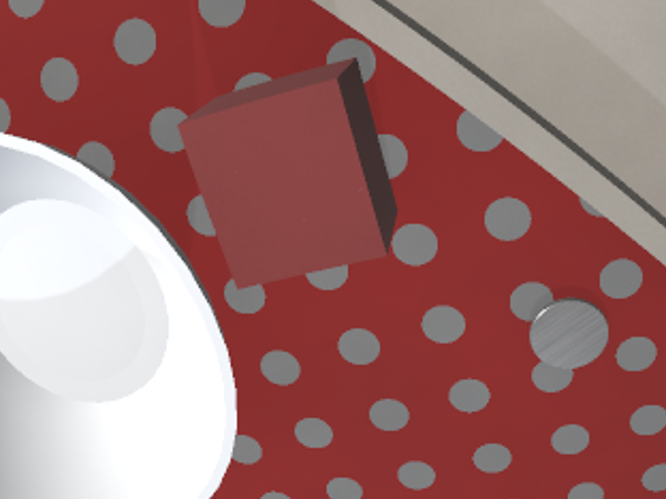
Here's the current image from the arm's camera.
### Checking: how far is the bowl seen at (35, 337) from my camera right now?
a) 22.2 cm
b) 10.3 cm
a)

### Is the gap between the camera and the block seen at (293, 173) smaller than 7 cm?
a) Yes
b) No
b)

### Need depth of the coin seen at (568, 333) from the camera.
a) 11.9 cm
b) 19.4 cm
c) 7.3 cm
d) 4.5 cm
b)

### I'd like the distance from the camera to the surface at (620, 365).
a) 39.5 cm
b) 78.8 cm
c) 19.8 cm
c)

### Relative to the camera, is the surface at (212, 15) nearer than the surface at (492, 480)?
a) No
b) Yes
b)

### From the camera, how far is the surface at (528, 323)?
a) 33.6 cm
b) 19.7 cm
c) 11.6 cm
b)

